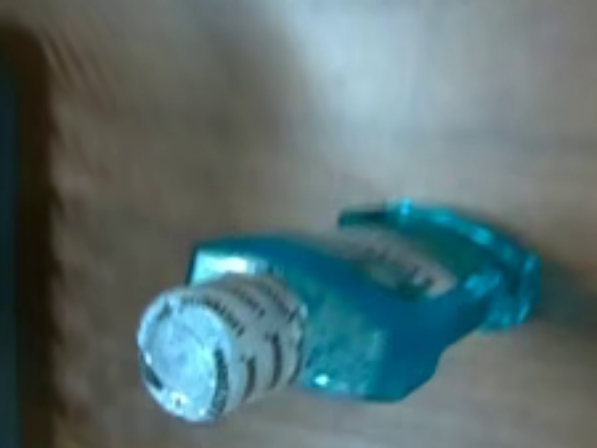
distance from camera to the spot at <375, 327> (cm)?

22.9 cm

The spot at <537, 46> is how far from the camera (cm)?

32.5 cm

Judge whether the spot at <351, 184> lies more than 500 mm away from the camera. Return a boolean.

false

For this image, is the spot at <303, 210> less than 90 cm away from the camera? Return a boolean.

true

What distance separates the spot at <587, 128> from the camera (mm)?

319 mm

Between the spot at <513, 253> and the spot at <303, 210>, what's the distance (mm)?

97 mm

